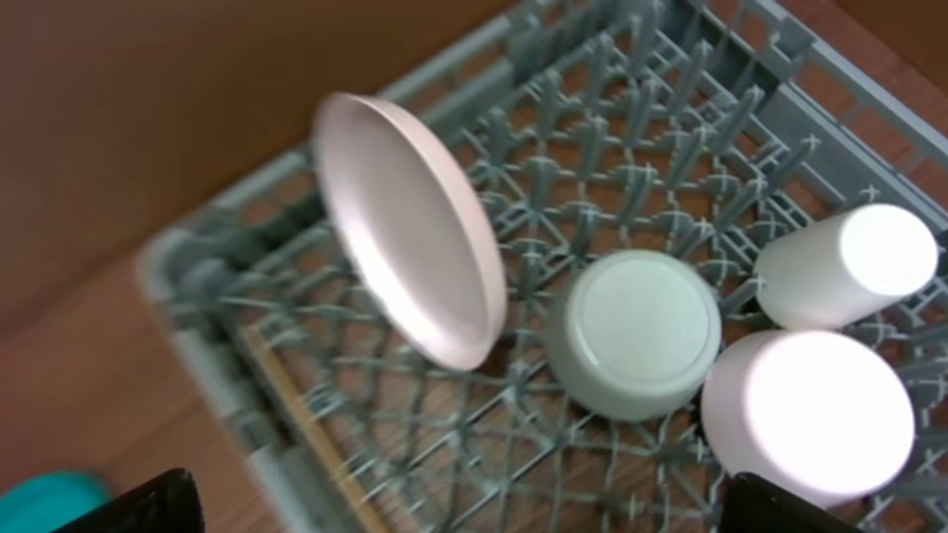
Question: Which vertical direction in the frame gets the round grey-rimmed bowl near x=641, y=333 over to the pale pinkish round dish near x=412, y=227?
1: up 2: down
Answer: 1

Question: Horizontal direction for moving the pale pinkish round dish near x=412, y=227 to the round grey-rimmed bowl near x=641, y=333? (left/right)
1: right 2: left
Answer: 1

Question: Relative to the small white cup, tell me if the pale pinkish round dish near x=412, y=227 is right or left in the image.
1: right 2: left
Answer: 2

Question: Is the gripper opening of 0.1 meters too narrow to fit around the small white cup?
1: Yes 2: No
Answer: 2

